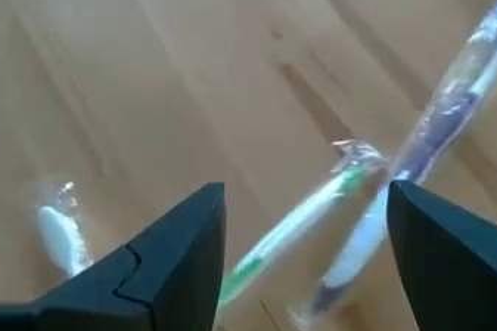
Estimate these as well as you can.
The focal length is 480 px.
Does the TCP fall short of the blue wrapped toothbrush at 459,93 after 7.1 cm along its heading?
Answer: Yes.
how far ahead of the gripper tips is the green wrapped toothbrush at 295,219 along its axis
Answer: 92 mm.
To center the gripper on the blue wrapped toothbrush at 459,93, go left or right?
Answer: Right.
